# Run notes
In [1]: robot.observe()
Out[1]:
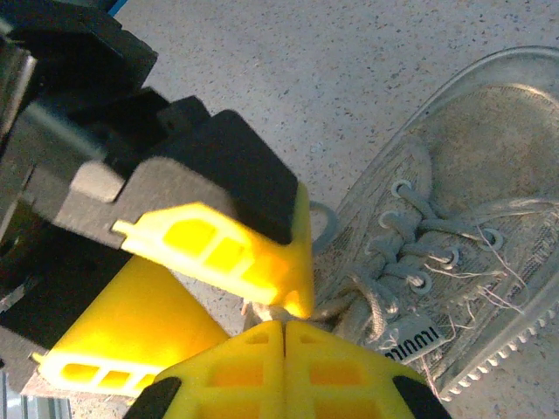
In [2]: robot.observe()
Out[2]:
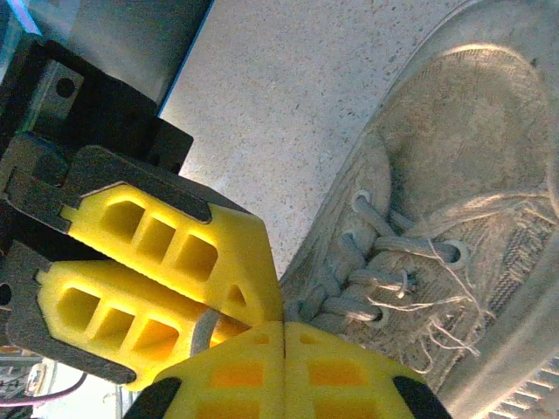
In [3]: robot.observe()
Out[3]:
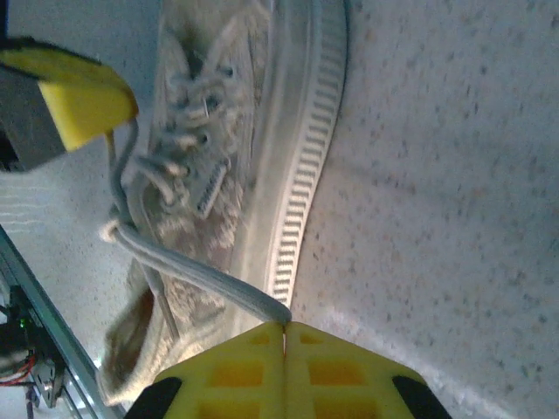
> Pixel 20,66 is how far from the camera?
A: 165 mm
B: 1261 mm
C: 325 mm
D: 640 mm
A
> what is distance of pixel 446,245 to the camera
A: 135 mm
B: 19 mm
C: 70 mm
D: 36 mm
A
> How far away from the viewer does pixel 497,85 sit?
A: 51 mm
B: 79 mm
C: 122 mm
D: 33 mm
C
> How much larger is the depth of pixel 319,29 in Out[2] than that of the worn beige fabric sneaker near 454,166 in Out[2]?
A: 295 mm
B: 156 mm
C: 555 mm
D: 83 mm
B
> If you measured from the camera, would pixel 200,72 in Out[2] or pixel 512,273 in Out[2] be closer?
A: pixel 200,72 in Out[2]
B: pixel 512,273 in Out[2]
B
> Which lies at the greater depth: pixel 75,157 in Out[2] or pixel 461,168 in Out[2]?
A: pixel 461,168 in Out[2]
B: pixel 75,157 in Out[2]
A
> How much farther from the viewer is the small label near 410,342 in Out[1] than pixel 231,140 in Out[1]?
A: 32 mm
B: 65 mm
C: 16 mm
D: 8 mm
A
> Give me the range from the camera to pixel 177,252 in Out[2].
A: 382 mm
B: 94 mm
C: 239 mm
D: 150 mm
B
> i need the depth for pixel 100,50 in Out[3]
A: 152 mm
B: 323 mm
B
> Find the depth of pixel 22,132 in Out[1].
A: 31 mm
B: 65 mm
B
